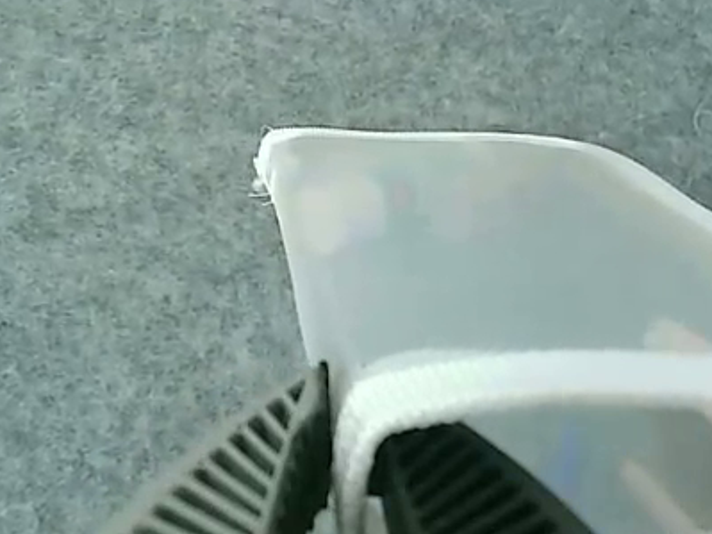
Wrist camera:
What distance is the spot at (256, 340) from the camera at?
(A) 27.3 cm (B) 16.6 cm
(A)
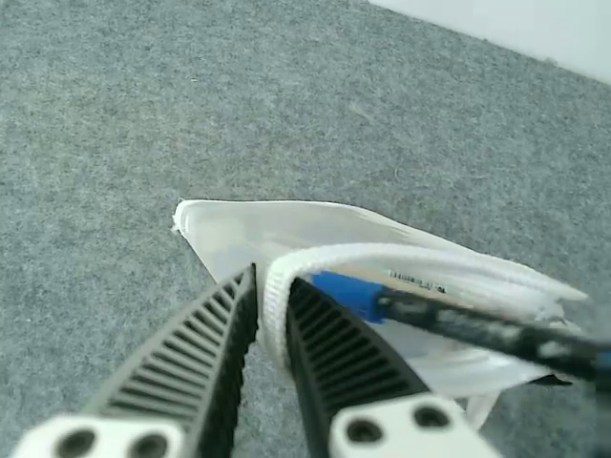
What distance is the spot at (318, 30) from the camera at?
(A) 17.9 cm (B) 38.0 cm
(B)
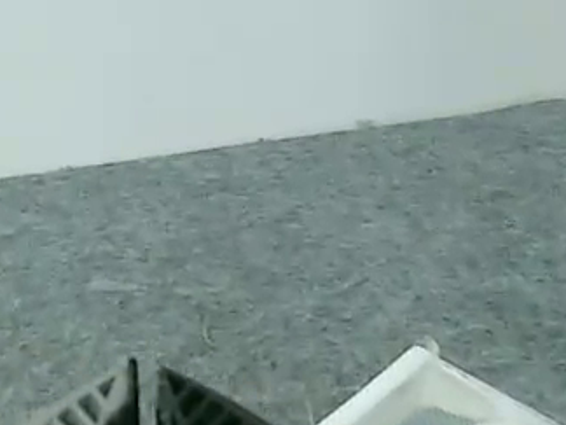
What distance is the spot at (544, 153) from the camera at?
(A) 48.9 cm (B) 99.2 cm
(A)
